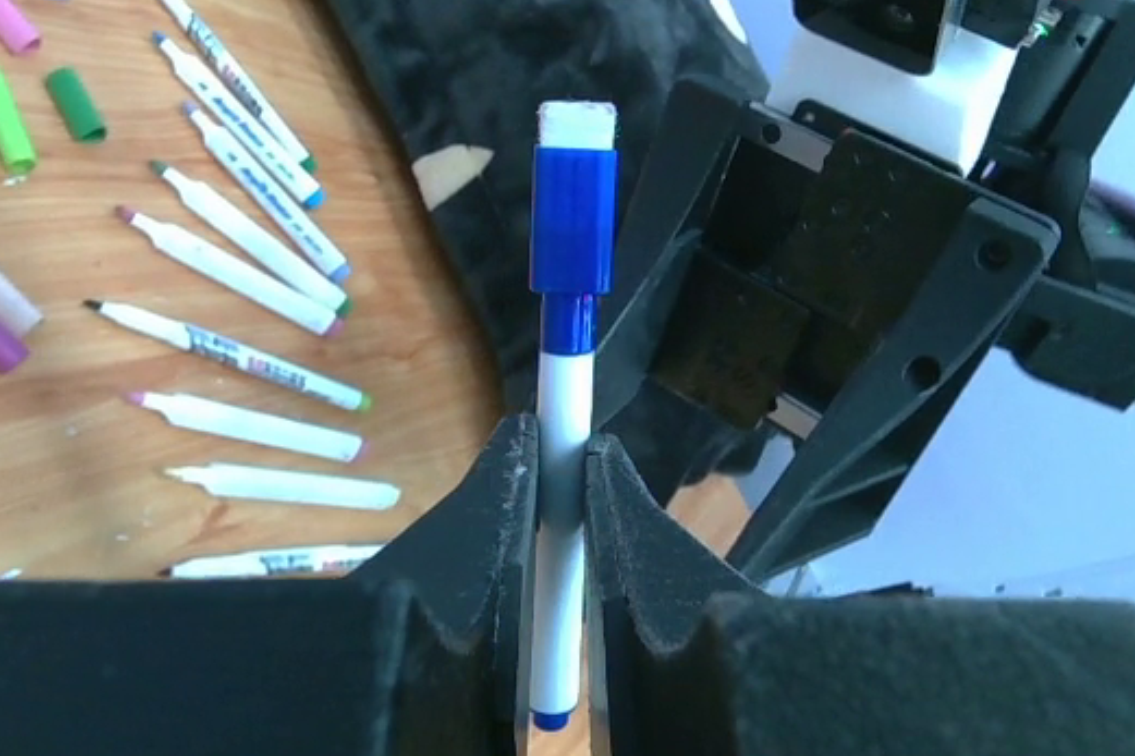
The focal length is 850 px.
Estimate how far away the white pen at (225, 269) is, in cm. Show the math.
True span: about 11.2 cm
Edge pixels: (115, 209), (337, 331)
Span in the image = sqrt((337 - 115)^2 + (331 - 209)^2) = 253 px
Distance from the camera = focal length * true span / span in the image = 850 * 11.2 / 253 = 37.6 cm
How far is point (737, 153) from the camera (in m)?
0.25
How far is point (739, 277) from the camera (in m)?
0.25
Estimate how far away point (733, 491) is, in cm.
74.9
